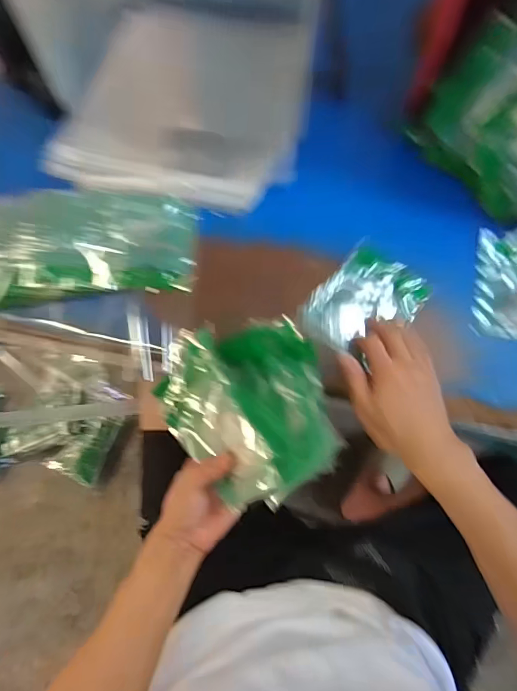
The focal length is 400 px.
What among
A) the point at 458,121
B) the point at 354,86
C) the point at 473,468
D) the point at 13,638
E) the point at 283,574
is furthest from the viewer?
the point at 13,638

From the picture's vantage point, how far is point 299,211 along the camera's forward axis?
2.347ft

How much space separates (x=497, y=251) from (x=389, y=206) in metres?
0.188

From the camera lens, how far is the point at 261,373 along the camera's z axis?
389 mm

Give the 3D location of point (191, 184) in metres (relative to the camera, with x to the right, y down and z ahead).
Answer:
(-0.096, -0.231, 0.575)

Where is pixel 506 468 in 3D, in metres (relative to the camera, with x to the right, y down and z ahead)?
(0.430, 0.214, 0.694)

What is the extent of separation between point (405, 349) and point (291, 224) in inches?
15.48

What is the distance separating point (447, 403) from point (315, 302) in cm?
19.1

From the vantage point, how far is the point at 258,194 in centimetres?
55.5

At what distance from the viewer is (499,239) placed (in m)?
0.518

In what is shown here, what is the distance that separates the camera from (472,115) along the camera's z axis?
54.0 cm

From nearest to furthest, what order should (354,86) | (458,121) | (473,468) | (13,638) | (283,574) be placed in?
1. (473,468)
2. (283,574)
3. (458,121)
4. (354,86)
5. (13,638)

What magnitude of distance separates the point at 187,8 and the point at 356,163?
40.0cm

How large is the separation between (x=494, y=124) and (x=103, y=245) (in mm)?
536

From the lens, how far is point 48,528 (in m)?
1.089

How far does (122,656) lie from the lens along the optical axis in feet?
1.228

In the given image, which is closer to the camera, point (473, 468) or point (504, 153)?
point (473, 468)

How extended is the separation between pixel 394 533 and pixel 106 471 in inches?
32.73

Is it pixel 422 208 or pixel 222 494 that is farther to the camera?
pixel 422 208

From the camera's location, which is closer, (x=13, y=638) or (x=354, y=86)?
(x=354, y=86)

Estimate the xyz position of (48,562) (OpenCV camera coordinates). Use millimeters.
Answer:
(-566, 582, 1078)

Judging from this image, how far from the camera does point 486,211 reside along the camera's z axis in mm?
528

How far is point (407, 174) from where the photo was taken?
1.999ft
